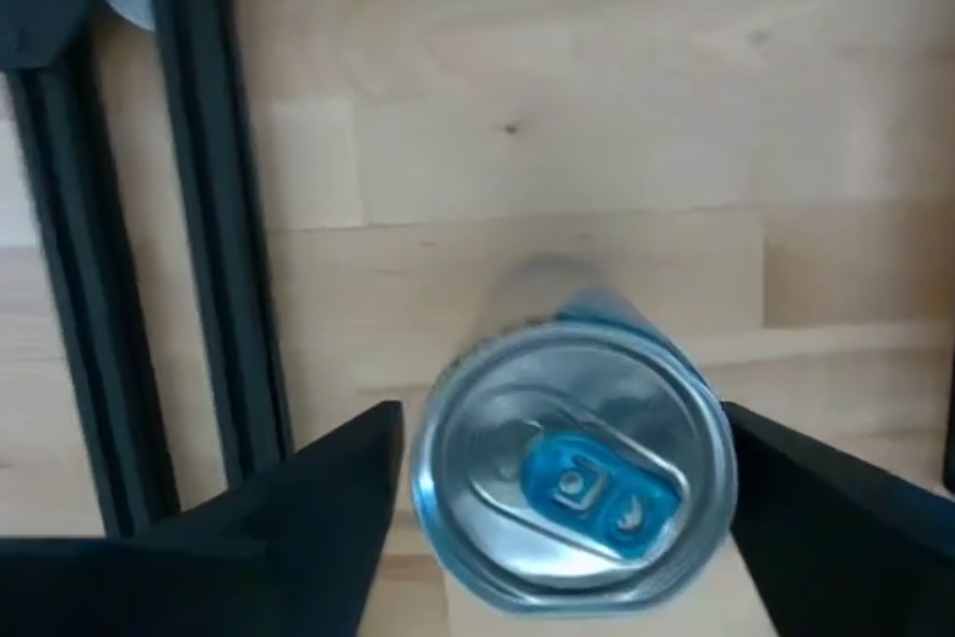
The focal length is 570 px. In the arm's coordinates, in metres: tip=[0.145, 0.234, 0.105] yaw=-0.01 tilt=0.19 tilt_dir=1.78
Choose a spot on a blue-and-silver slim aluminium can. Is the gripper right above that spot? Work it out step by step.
Blue-and-silver slim aluminium can: at (575, 453)
Where the gripper would land: (553, 425)
Offset right in the picture ≈ 0.002 m
Offset up in the picture ≈ 0.003 m
Picture right, in the arm's axes = (cos(yaw), sin(yaw)) = (cos(-0.01), sin(-0.01)) = (1.000, -0.010)
Picture up, in the arm's axes = (-sin(yaw), cos(yaw)) = (0.010, 1.000)
Move = offset right × picture right + offset up × picture up = 0.002 × (1.000, -0.010) + 0.003 × (0.010, 1.000) = (0.002, 0.003) m
Target = tip + move = (0.145, 0.234) + (0.002, 0.003) = (0.147, 0.237) m
Length of the move = √(0.002² + 0.003²) = 0.004 m
Lined up (within 0.02 m)? 0.004 < 0.02, so yes
